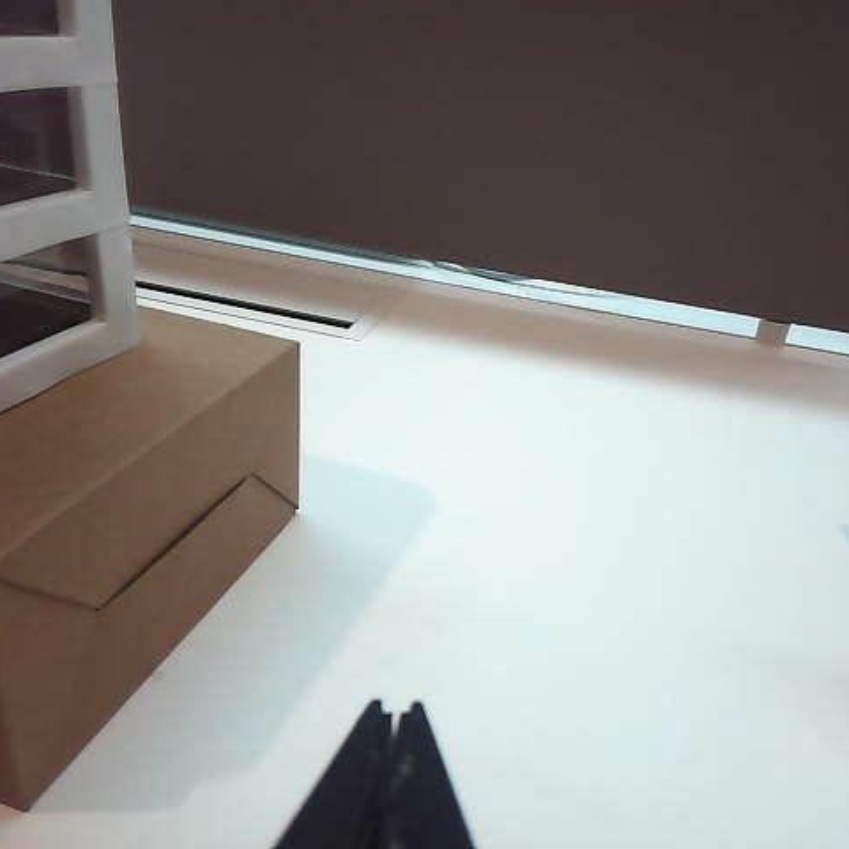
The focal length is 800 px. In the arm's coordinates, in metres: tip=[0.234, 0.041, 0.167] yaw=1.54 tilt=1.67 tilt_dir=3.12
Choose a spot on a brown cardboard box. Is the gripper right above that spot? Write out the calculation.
Brown cardboard box: at (76, 531)
Spot straight below the gripper: below the picture
Offset right in the picture ≈ -0.101 m
Offset up in the picture ≈ 0.127 m
Picture right, in the arm's axes = (cos(yaw), sin(yaw)) = (cos(1.54), sin(1.54)) = (0.031, 1.000)
Picture up, in the arm's axes = (-sin(yaw), cos(yaw)) = (-1.000, 0.031)
Move = offset right × picture right + offset up × picture up = -0.101 × (0.031, 1.000) + 0.127 × (-1.000, 0.031) = (-0.130, -0.097) m
New position = tip + move = (0.234, 0.041) + (-0.130, -0.097) = (0.104, -0.056) m
Distance to move = √((-0.130)² + (-0.097)²) = 0.162 m
Lined up (within 0.02 m)? 0.162 ≥ 0.02, so no
